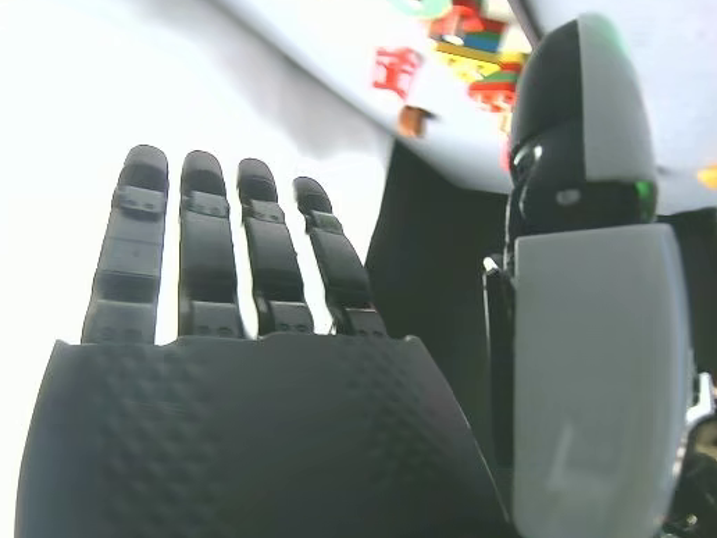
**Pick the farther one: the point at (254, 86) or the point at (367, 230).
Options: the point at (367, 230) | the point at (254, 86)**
the point at (367, 230)

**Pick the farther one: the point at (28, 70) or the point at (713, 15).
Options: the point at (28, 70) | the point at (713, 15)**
the point at (28, 70)

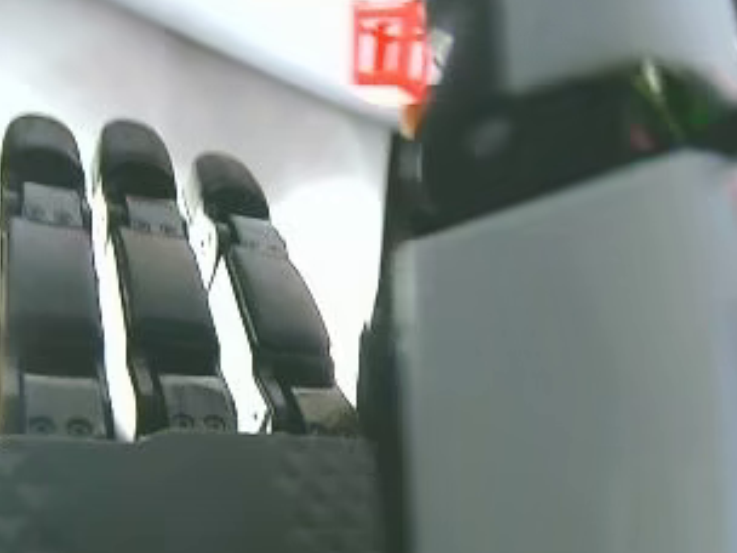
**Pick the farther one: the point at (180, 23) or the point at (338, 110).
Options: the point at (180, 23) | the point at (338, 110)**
the point at (338, 110)

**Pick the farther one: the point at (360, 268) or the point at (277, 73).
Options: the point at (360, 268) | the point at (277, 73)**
the point at (360, 268)

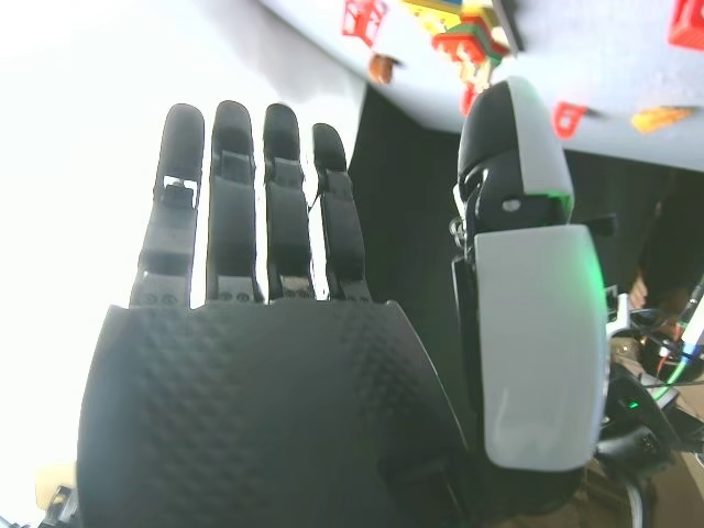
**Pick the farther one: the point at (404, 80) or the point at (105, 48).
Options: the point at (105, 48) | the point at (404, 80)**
the point at (404, 80)

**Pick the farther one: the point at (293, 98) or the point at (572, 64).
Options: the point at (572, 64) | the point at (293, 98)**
the point at (293, 98)

